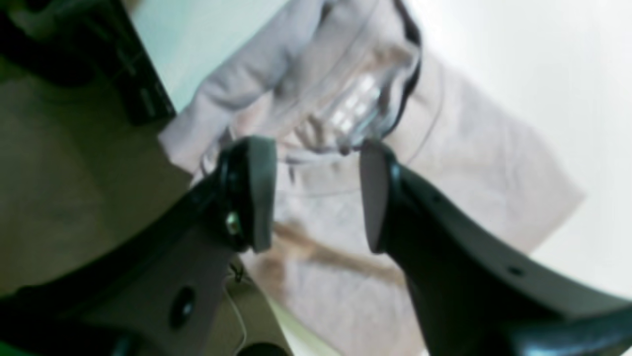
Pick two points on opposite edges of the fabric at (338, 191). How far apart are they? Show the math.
Actual size ≈ 20.8 cm
Edge pixels: (250, 272), (463, 78)
Size in the image = √((463 − 250)² + (272 − 78)²) = 288 px
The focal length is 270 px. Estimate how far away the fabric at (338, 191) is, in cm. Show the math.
Distance = focal length × actual size / size in the image = 270 × 20.8 / 288 = 19.5 cm
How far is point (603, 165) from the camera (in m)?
0.231
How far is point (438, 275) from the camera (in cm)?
6.8
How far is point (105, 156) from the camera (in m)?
0.898
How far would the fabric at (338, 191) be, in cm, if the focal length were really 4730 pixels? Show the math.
Distance = focal length × actual size / size in the image = 4730 × 20.8 / 288 = 341.6 cm
